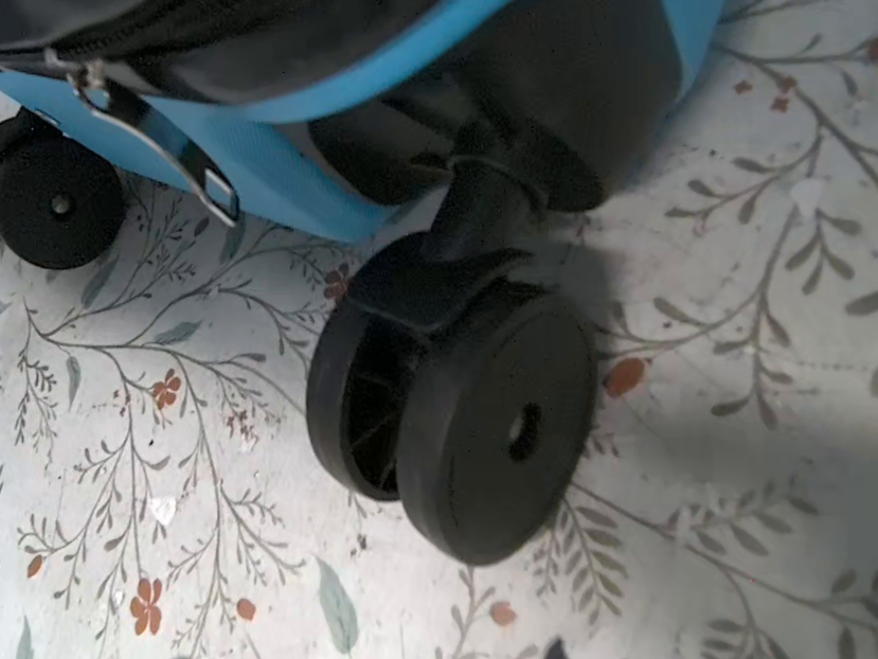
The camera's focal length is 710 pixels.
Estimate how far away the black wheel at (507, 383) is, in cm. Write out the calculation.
True size ~ 5.1 cm
Edges: (448, 553), (541, 290)
Size in pixels = sqrt((541 - 448)**2 + (553 - 290)**2) = 279 px
Distance = focal length * true size / size in pixels = 710 * 5.1 / 279 = 13.0 cm
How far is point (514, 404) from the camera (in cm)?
14.0
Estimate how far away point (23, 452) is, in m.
0.329
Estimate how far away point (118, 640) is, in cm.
24.8
